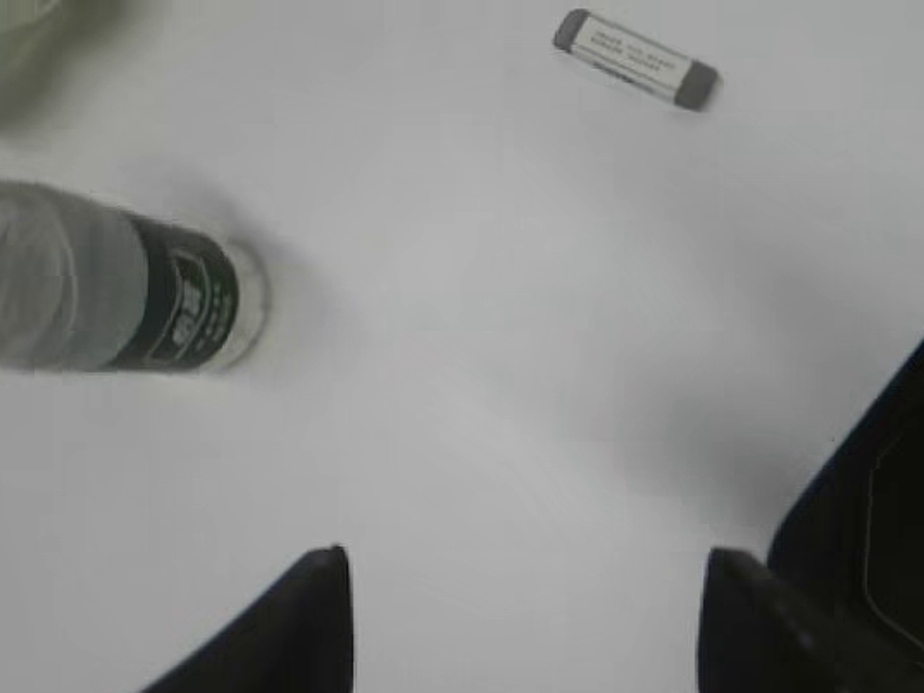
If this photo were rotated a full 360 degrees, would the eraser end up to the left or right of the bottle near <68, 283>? right
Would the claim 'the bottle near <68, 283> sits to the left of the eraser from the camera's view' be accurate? yes
